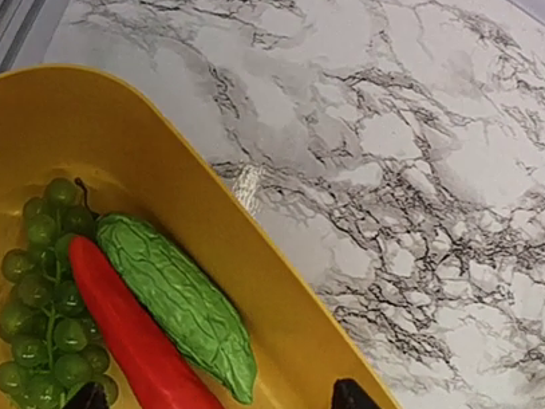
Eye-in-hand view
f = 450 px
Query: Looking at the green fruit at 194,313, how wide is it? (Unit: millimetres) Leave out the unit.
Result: 36
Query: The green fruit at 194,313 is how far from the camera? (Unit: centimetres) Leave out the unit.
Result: 23.1
